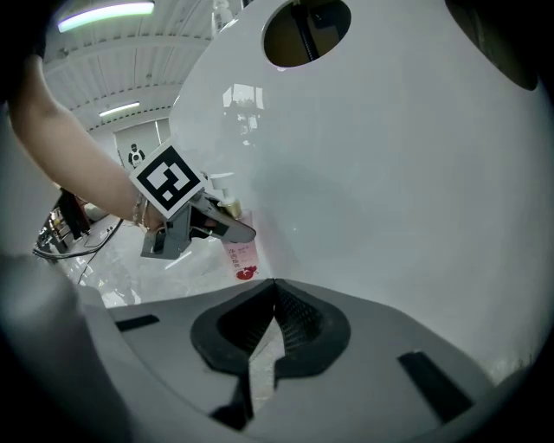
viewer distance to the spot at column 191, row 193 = 5.3 inches
